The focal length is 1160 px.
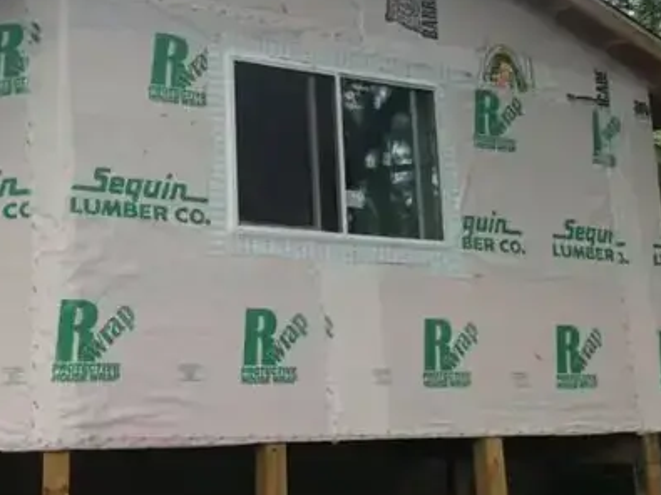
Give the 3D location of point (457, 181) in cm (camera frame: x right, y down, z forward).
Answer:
(90, -47, 834)

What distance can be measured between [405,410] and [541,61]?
3057 mm

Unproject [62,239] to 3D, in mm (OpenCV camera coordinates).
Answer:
(-1527, -40, 6508)

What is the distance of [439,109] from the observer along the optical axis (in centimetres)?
836

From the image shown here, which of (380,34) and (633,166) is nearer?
(380,34)

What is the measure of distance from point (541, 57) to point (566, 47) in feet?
1.10

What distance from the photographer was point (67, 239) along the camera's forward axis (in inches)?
256

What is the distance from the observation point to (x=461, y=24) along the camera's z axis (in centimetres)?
866

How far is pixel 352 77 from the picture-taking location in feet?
26.0

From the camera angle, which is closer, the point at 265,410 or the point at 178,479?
the point at 265,410

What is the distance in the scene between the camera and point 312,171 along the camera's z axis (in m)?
7.61

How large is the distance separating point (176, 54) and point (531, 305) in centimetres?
325

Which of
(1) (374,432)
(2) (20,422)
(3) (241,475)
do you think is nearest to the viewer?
(2) (20,422)

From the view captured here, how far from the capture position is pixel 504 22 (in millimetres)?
8937

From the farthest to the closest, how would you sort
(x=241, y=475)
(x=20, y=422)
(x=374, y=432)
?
1. (x=241, y=475)
2. (x=374, y=432)
3. (x=20, y=422)

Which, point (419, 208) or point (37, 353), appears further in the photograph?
point (419, 208)

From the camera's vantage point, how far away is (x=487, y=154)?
28.1ft

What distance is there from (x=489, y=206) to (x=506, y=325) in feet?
2.80

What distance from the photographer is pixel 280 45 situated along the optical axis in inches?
300

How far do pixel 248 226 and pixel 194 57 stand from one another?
44.2 inches

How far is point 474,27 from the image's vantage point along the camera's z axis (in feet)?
28.7

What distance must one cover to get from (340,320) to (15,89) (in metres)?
2.54

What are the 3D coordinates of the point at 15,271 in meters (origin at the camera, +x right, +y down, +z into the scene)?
(-1.79, 0.14, 6.49)
